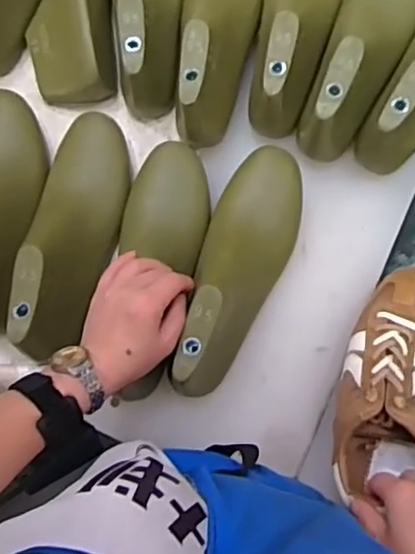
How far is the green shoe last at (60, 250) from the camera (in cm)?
60.7
